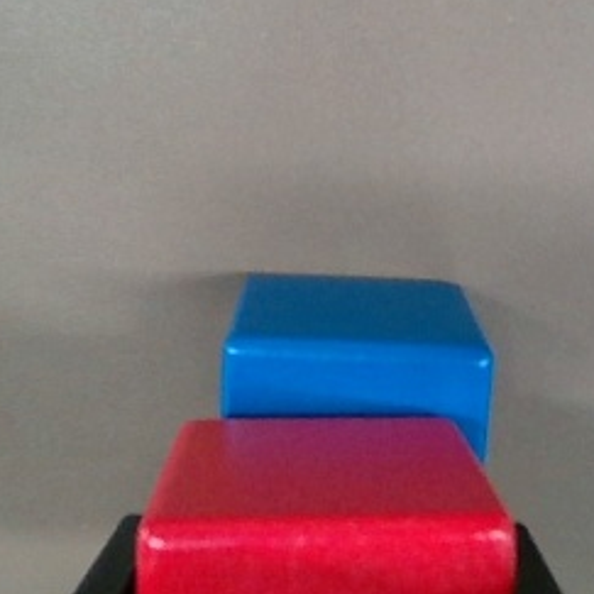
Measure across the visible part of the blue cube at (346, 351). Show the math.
Real size: about 5.0 cm
Edge pixels: (227, 332), (495, 376)
Size in pixels = sqrt((495 - 227)^2 + (376 - 332)^2) = 272 px
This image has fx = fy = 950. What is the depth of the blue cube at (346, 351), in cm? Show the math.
Depth = focal length * real size / size in pixels = 950 * 5.0 / 272 = 17.5 cm
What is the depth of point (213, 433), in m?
0.161
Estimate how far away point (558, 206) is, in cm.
21.6
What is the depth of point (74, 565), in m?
0.226
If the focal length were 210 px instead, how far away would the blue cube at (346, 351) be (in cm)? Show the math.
Depth = focal length * real size / size in pixels = 210 * 5.0 / 272 = 3.9 cm
